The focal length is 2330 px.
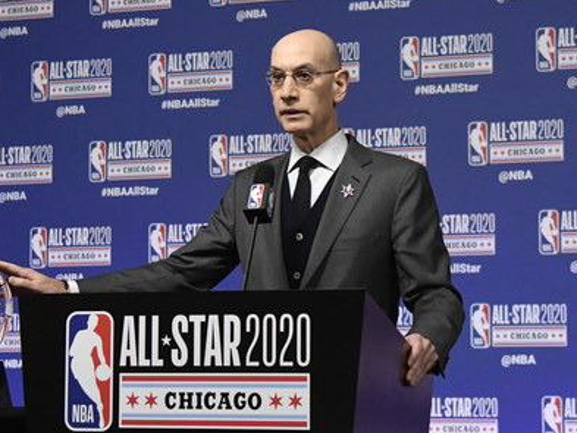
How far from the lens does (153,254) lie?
36.6 feet

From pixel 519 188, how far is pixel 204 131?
1.69 m

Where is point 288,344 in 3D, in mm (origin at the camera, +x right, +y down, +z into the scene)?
(0, 201, 3668)

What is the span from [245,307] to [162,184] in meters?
7.56

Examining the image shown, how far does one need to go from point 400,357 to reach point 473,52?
6520mm

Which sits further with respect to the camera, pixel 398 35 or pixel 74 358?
pixel 398 35

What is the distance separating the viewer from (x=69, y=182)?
1152 cm

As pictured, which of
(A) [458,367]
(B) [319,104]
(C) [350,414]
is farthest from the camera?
(A) [458,367]

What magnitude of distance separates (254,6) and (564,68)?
66.2 inches

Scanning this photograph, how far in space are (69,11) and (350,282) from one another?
6.97 meters

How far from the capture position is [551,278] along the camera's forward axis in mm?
10122

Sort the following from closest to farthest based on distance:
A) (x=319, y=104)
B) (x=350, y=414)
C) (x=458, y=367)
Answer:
(x=350, y=414), (x=319, y=104), (x=458, y=367)

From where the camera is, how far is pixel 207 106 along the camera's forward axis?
11.2m

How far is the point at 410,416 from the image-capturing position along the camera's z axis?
4.34m

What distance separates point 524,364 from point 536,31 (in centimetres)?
151

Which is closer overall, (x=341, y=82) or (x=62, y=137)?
(x=341, y=82)

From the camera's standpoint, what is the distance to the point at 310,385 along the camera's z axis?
361 centimetres

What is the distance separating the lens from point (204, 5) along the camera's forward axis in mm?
11330

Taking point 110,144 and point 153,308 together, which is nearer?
point 153,308

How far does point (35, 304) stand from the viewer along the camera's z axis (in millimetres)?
3906

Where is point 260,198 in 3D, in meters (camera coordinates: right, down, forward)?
(-0.05, -0.03, 4.51)

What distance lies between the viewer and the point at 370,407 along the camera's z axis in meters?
3.76

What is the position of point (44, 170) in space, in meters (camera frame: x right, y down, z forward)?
(-1.22, -0.23, 11.60)
